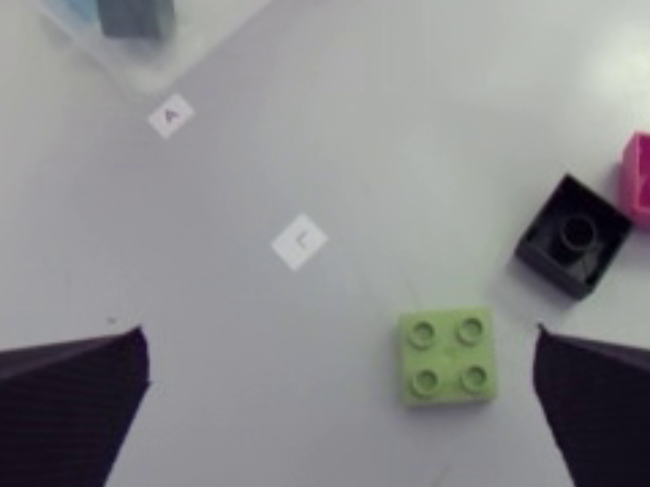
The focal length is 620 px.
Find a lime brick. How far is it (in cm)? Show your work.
Location: (444, 355)
Edge pixels: (401, 359), (494, 353)
Size in the image = sqrt((494 - 401)^2 + (359 - 353)^2) = 93 px
Actual size ≈ 3.1 cm
Distance from the camera = focal length * actual size / size in the image = 620 * 3.1 / 93 = 20.7 cm
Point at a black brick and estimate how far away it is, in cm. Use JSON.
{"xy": [575, 235], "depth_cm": 21.0}
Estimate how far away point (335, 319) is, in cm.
22.7
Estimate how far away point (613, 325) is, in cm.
21.1
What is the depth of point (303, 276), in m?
0.234
